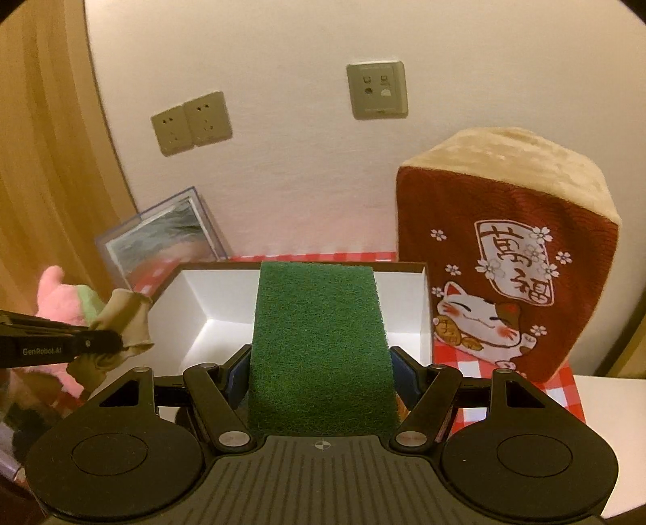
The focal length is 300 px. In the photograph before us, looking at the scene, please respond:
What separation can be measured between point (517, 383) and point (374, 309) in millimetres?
75

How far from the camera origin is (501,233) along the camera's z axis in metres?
0.235

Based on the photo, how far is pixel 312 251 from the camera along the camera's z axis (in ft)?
1.946

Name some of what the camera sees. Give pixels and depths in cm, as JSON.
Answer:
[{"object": "sponge", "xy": [321, 335], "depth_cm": 12.7}]

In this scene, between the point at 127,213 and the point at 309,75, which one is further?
the point at 127,213

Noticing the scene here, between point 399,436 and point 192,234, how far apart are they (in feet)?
1.833

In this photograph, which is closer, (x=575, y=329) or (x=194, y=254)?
(x=575, y=329)

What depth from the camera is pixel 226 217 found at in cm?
58.2

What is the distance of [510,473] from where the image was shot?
4.0 cm

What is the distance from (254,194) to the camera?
0.540m

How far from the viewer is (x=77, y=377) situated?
0.198m

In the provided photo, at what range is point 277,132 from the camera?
18.05 inches

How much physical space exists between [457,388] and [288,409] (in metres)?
0.061

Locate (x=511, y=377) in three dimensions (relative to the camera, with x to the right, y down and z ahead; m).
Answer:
(0.059, 0.031, 0.077)

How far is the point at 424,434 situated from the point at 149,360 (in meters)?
0.390

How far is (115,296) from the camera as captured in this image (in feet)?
0.740

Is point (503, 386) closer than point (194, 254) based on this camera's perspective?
Yes

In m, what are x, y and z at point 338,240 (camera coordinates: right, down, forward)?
(0.032, -0.073, 0.565)
